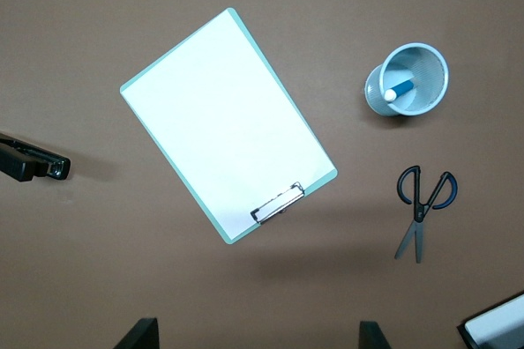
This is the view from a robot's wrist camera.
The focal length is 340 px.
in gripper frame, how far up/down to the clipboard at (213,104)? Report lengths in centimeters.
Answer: The gripper should go 17.5 cm up.
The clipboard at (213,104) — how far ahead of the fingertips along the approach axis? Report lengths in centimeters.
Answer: Still 40.2 cm.
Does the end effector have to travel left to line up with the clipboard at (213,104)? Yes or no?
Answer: Yes.
